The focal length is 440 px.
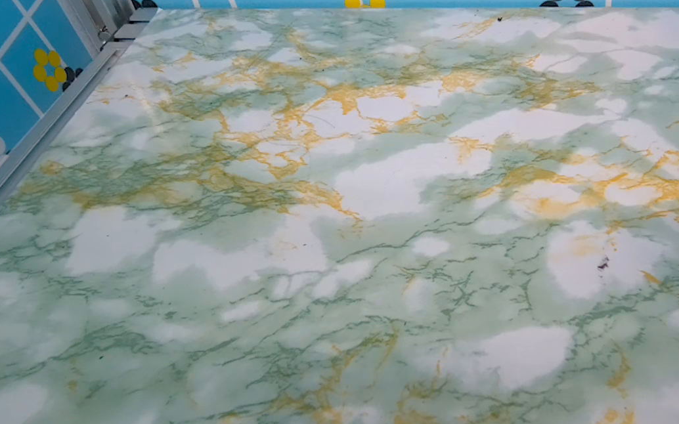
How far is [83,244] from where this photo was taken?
25.9cm

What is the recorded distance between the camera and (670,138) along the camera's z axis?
0.777ft

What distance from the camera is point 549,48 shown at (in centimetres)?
31.2

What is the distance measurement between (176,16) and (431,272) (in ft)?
1.08

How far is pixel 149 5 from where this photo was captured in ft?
1.54

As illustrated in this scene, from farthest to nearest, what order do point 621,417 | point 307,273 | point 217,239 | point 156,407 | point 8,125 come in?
point 8,125 > point 217,239 > point 307,273 > point 156,407 > point 621,417

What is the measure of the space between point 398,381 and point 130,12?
43.2 cm

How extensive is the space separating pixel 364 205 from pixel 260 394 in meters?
0.10

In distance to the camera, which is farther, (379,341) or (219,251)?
(219,251)

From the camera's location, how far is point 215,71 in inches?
13.75

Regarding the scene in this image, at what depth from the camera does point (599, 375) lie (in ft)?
0.54

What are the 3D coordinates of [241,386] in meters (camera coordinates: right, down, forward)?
(-0.037, 0.067, 0.193)

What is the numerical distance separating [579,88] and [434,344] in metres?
0.20

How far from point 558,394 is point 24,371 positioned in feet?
0.73

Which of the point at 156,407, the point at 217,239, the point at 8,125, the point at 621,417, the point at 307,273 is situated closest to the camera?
the point at 621,417

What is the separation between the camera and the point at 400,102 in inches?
11.70

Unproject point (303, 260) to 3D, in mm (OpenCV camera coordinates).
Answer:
(-15, 22, 228)

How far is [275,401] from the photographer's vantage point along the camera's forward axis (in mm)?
187

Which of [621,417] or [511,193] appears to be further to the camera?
[511,193]

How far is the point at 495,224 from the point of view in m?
0.22

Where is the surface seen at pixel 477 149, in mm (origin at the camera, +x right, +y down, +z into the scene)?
(86, -36, 258)

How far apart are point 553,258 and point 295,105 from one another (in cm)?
19.4

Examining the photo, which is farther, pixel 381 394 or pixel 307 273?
pixel 307 273
